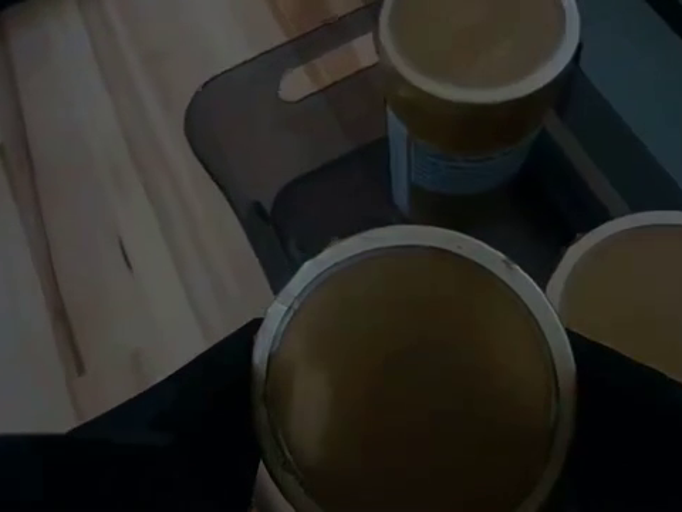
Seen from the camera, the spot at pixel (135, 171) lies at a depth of 26.3 cm.
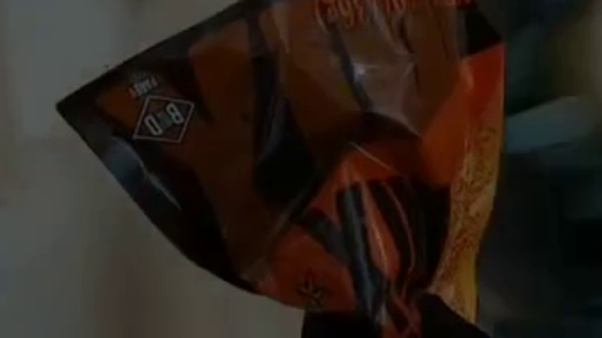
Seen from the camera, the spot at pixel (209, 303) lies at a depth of 22.7 cm.
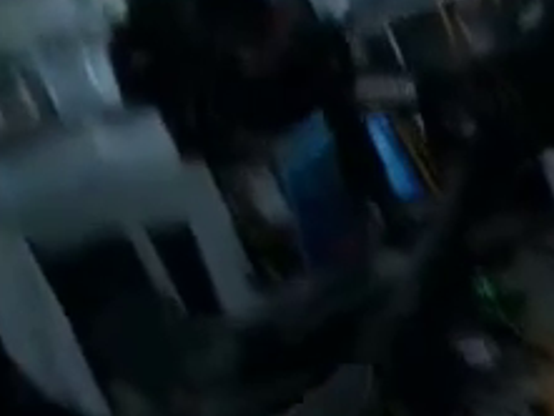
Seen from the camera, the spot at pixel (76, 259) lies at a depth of 381.0 cm.
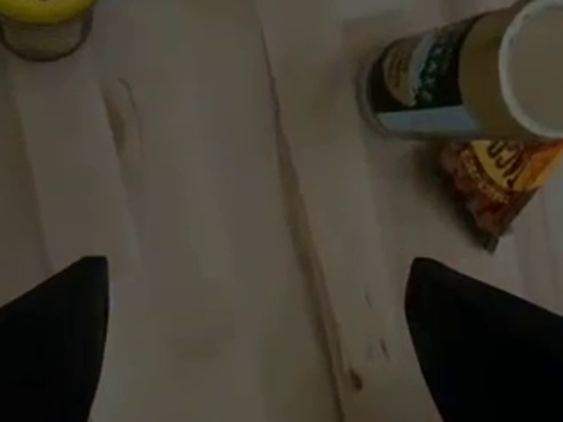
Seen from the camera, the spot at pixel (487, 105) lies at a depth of 24.5 cm.
